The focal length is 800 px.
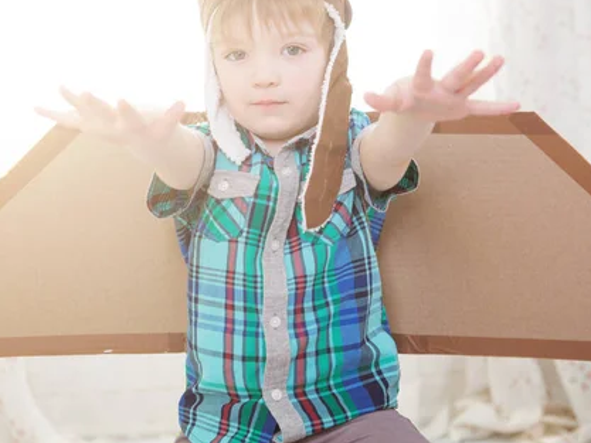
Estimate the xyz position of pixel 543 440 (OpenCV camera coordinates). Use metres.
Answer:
(0.50, 0.45, 1.66)

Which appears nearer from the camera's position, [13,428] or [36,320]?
[36,320]

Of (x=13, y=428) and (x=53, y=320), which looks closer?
(x=53, y=320)

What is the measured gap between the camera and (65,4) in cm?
150

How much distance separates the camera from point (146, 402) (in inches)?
68.1

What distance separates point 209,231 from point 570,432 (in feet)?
3.51

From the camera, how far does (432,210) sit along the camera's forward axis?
42.7 inches

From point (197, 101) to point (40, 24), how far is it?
328 mm

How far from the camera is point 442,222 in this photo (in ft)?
3.56

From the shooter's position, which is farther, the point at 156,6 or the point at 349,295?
the point at 156,6

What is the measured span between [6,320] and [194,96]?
24.9 inches

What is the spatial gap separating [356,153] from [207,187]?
185 mm

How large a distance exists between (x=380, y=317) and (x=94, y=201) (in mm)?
410

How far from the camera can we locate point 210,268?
0.96 meters

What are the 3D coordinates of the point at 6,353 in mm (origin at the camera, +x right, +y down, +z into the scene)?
(-381, 174, 1051)

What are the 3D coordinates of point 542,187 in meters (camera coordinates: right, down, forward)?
(0.32, -0.04, 1.06)

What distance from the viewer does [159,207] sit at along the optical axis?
3.13 ft

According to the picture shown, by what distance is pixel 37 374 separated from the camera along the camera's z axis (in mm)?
1687

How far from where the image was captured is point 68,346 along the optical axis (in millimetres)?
1069

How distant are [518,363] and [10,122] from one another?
3.70 ft

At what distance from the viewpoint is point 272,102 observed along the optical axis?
92cm
